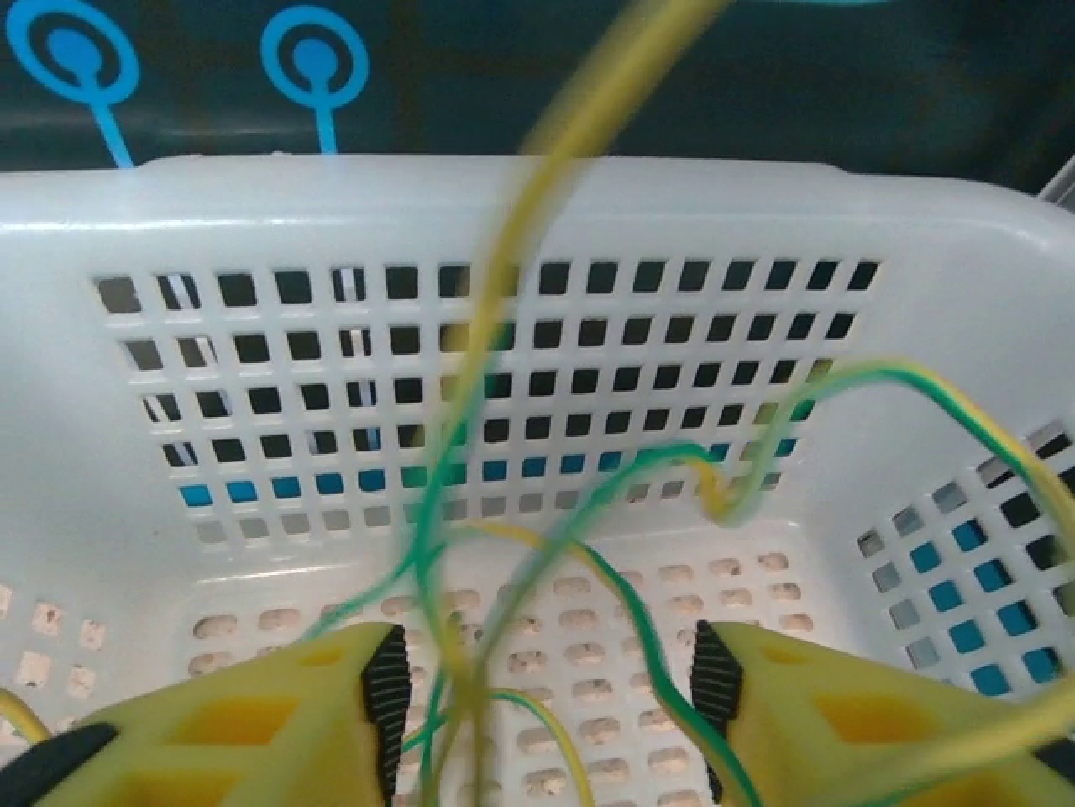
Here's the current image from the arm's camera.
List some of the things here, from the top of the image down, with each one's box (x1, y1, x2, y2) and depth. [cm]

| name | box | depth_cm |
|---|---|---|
| yellow-green wire | [413, 0, 731, 782] | 11.6 |
| white plastic basket | [0, 156, 1075, 807] | 13.6 |
| yellow-green wire | [401, 688, 595, 807] | 15.9 |

